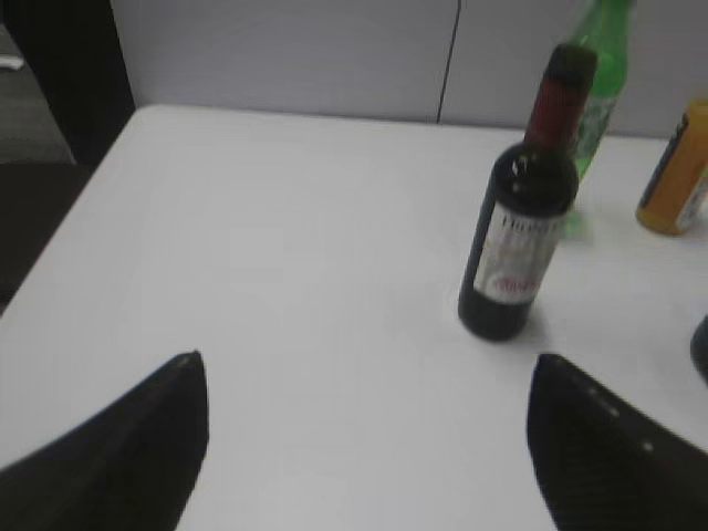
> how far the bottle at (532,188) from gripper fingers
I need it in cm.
27.7 cm.
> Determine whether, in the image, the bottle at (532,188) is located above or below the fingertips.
Above.
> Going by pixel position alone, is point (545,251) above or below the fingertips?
Above.
